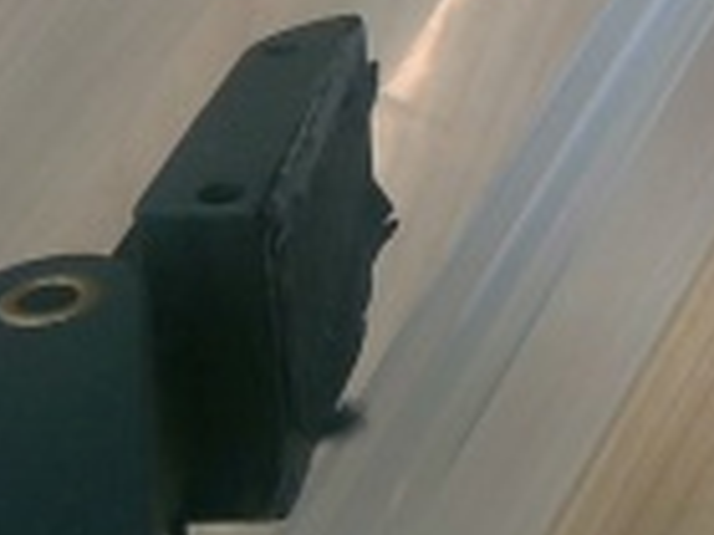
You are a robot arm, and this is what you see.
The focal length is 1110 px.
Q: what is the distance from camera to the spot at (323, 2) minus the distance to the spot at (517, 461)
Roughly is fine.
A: 36 mm
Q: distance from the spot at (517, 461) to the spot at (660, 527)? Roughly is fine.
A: 24 mm
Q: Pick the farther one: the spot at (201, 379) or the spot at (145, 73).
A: The spot at (145, 73)
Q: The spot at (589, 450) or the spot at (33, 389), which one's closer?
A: The spot at (33, 389)
